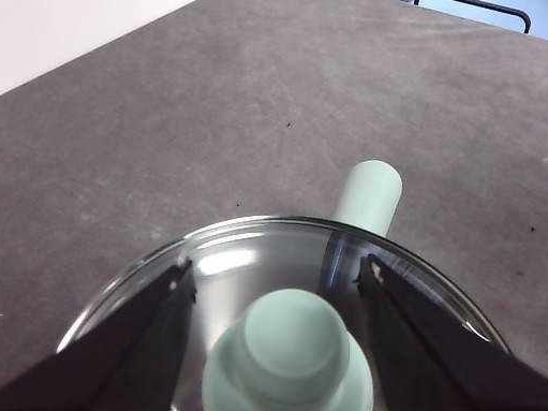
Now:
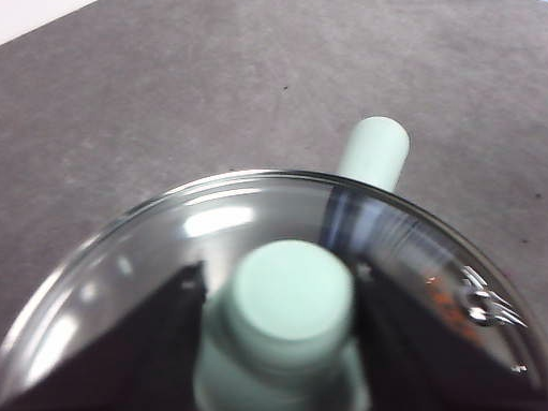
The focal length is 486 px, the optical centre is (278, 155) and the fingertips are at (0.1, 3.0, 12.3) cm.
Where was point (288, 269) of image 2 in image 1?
[288, 316]
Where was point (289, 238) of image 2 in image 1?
[289, 287]
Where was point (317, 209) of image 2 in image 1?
[317, 252]
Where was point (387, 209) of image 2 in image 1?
[382, 253]
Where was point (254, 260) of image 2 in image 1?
[259, 307]
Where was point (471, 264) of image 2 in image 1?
[457, 306]
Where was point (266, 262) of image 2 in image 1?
[269, 310]
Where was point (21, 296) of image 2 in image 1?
[40, 329]
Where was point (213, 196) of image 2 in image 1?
[222, 240]
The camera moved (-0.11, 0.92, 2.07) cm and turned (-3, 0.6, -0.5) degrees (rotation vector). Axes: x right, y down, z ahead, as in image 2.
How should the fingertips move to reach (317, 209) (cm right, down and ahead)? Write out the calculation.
Match in image 1: (317, 252)
Lens distortion: small
With the camera's turn undone = (317, 252) rotated by (3, -0.6, 0.5) degrees = (311, 226)
Disparity in y = 226 - 209 = 17 px
Pixels from centre = 226 - 155 = 71 px
Depth = (focal length * move down - pixels from centre * move ahead) / disparity = (486 * 0.92 - 71 * 2.07) / 17 = (447.12 - 146.97) / 17 = 300.15 / 17 = 17.7 cm
Right of the camera = (x - centre x) * depth / focal length = (317 - 278) * 17.7 / 486 = 1.4 cm
Down from the camera = (y - centre y) * depth / focal length = (209 - 155) * 17.7 / 486 = 2.0 cm
Offset = (right, down, depth) - fingertips = (1.4, 2.0, 17.7) - (0.1, 3.0, 12.3) = (1.3, -1.0, 5.4) cm
Would closing now pinch that exact spot? no
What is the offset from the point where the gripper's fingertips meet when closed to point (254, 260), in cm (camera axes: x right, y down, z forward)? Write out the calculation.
Match in image 1: (259, 307)
Lens distortion: small
With the camera's turn undone = (259, 307) rotated by (3, -0.6, 0.5) degrees = (253, 279)
Disparity in y = 279 - 260 = 19 px
Pixels from centre = 279 - 155 = 124 px
Depth = (focal length * move down - pixels from centre * move ahead) / disparity = (486 * 0.92 - 124 * 2.07) / 19 = (447.12 - 256.68) / 19 = 190.44 / 19 = 10.0 cm
Right of the camera = (x - centre x) * depth / focal length = (254 - 278) * 10.0 / 486 = -0.5 cm
Down from the camera = (y - centre y) * depth / focal length = (260 - 155) * 10.0 / 486 = 2.2 cm
Offset = (right, down, depth) - fingertips = (-0.5, 2.2, 10.0) - (0.1, 3.0, 12.3) = (-0.6, -0.8, -2.3) cm
Would closing now pinch that exact spot? maybe
